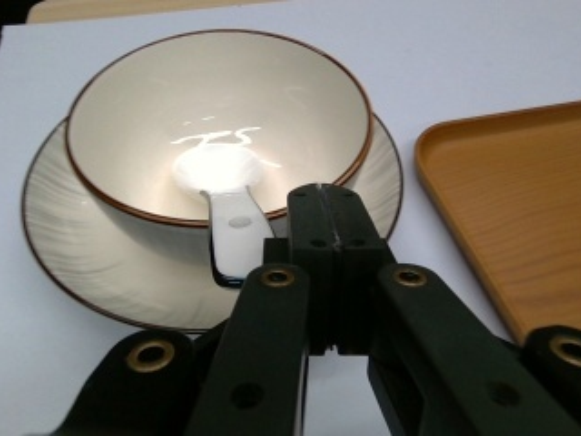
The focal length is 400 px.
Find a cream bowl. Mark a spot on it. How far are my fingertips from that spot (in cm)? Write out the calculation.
Where the fingertips would meet: pixel (329, 225), depth ≈ 11.2 cm
Cream bowl: pixel (238, 88), depth ≈ 19.2 cm
Forward = object depth − fingertip depth = 19.2 − 11.2 = 8.0 cm
Right of the fingertips ≈ -3.7 cm
Down from the fingertips ≈ -6.5 cm
Straight-line distance = √(forward² + right² + down²) = √(8.0² + (-3.7)² + (-6.5)²) = 11.0 cm
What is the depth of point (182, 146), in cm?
18.9
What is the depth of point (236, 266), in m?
0.095
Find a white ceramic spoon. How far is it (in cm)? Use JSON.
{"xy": [204, 162], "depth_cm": 18.6}
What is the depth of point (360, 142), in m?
0.153
